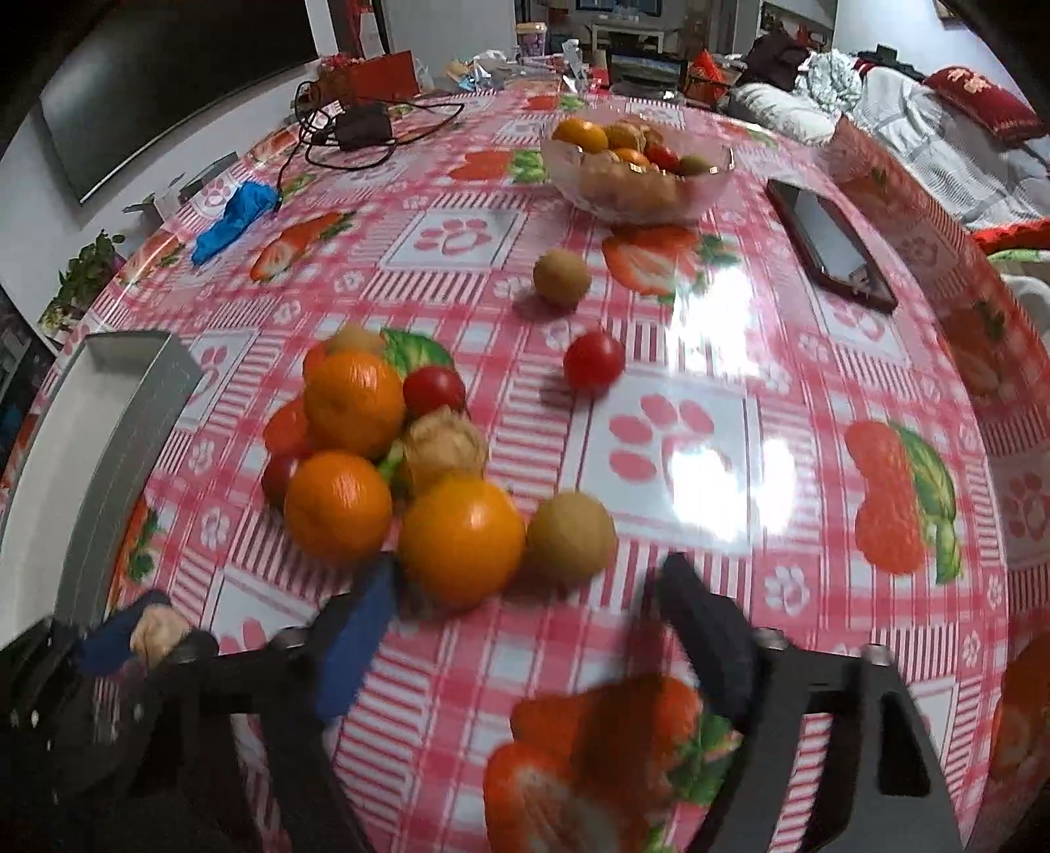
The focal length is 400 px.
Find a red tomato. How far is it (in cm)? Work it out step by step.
Position in the image: (596, 359)
Edge pixels: (573, 389), (612, 337)
Size in the image = √((612 - 573)² + (389 - 337)²) = 65 px
True size ≈ 2.4 cm
Depth = focal length · true size / size in the image = 400 · 2.4 / 65 = 14.8 cm
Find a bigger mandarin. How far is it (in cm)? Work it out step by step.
Position in the image: (461, 543)
Edge pixels: (420, 587), (505, 493)
Size in the image = √((505 - 420)² + (587 - 493)²) = 127 px
True size ≈ 3.4 cm
Depth = focal length · true size / size in the image = 400 · 3.4 / 127 = 10.7 cm
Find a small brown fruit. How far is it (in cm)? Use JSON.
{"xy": [559, 273], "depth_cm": 16.4}
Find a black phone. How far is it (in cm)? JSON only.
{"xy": [829, 244], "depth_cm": 20.1}
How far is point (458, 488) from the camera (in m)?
0.106
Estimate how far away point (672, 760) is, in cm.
8.9
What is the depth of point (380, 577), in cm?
9.9
